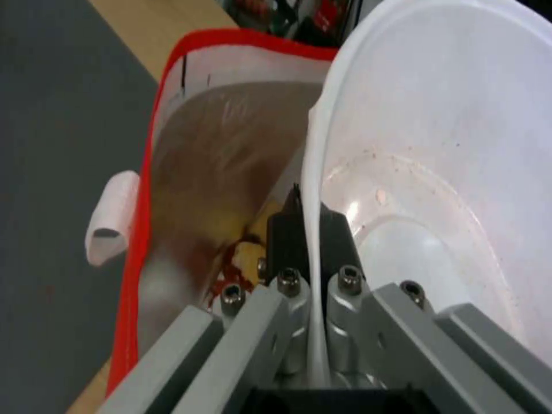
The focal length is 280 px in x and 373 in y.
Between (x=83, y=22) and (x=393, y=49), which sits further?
(x=83, y=22)

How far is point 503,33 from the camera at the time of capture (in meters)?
0.175

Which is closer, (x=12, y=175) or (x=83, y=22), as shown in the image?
(x=12, y=175)

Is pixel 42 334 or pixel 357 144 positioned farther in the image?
pixel 42 334

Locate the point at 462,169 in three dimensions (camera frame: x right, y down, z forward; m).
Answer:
(0.143, -0.022, 0.216)

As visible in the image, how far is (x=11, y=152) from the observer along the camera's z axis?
0.351 meters

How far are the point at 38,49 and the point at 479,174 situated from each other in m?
0.577

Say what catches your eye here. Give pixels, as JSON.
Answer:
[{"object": "white loop handle", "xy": [110, 215]}]

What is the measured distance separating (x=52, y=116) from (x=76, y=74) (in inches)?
2.80

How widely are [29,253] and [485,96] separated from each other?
0.466 m

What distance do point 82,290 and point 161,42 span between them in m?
0.383

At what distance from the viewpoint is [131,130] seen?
1.462 feet

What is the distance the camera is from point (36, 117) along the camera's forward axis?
0.381m

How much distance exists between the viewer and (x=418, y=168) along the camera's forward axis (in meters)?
0.220

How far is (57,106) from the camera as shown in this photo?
401mm

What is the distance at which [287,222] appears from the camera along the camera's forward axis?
4.92 inches

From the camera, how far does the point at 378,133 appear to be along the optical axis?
207 millimetres

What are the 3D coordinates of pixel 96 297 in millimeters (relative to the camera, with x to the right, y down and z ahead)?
(-223, 84, 342)
